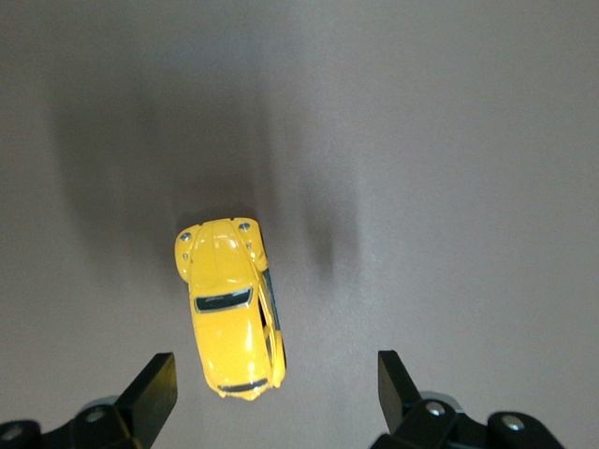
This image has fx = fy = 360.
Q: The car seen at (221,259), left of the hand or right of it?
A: left
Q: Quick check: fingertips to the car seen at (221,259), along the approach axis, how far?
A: 0.010 metres
